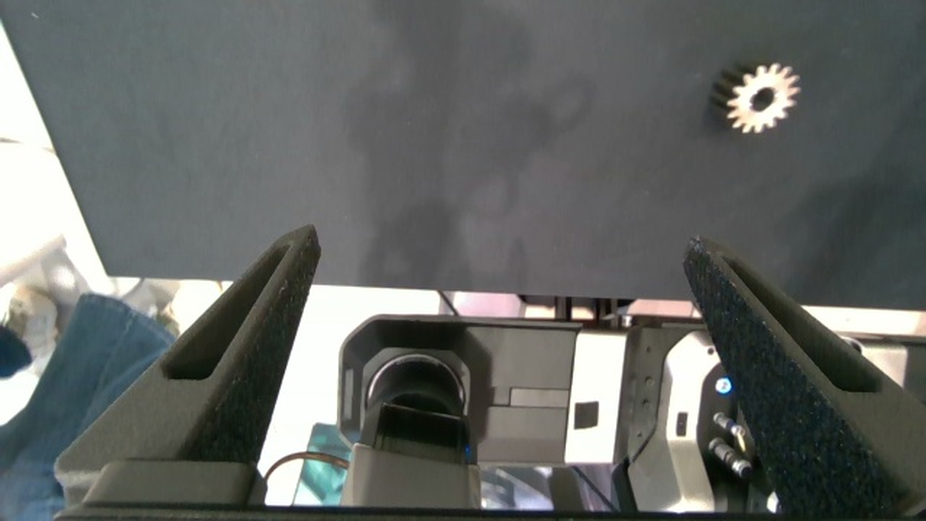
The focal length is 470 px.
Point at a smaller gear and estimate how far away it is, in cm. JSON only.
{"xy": [757, 91], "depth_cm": 29.5}
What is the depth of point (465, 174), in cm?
33.4
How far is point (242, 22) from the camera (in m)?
0.276
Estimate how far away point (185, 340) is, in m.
0.083
